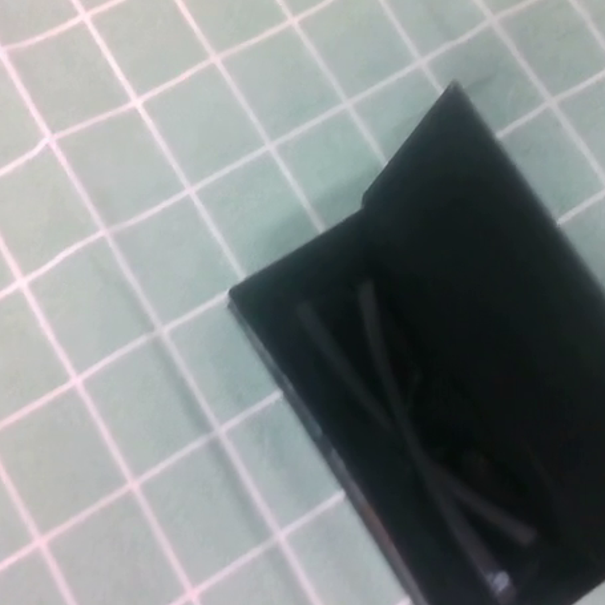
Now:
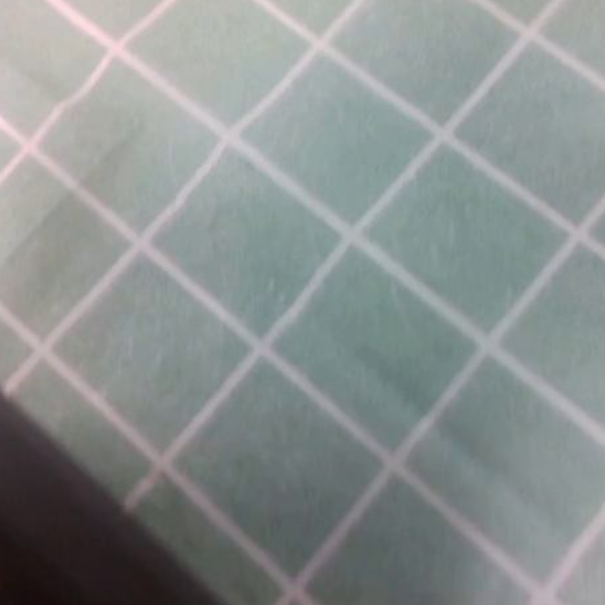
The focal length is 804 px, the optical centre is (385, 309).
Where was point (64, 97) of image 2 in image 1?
[435, 40]
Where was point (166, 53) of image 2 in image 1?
[511, 35]
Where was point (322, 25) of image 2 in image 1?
out of view
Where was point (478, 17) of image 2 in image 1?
out of view
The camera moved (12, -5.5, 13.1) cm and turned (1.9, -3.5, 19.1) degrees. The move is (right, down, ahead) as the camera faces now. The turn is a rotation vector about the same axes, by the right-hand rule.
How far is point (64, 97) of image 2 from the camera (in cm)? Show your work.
Same point in image 1: (435, 40)
Lens distortion: small
Without the rotation = (435, 40) rotated by (-1.9, 3.5, -19.1) degrees = (397, 59)
Shift in x = 397 - 64 = 333 px
Pixels from centre = 397 - 385 = 12 px
Depth = (focal length * move right - pixels from centre * move ahead) / shift = (804 * 12 - 12 * 13.1) / 333 = (9648 - 157.2) / 333 = 9490.8 / 333 = 28.5 cm
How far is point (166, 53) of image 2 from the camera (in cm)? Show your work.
Same point in image 1: (511, 35)
Lens distortion: small
Without the rotation = (511, 35) rotated by (-1.9, 3.5, -19.1) degrees = (467, 28)
Shift in x = 467 - 166 = 301 px
Pixels from centre = 467 - 385 = 82 px
Depth = (focal length * move right - pixels from centre * move ahead) / shift = (804 * 12 - 82 * 13.1) / 301 = (9648 - 1074.2) / 301 = 8573.8 / 301 = 28.5 cm
